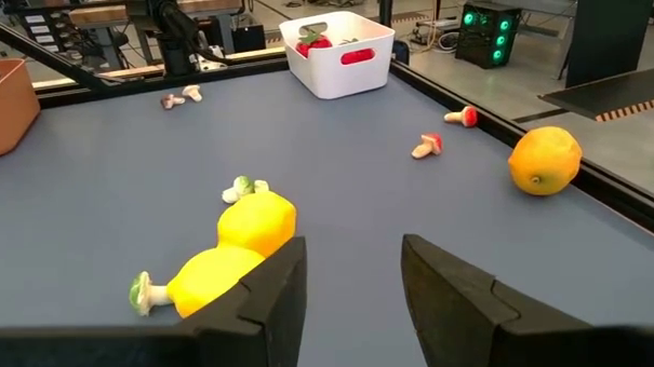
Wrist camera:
how far left or right do the fingers have to go to be in line with the yellow lemon at (547, 152)
A. 18.9 centimeters right
B. 18.9 centimeters left
Answer: A
With 41 centimeters more along my pointing direction, would I still be short of the yellow lemon at (547, 152)?
A. No
B. Yes
Answer: A
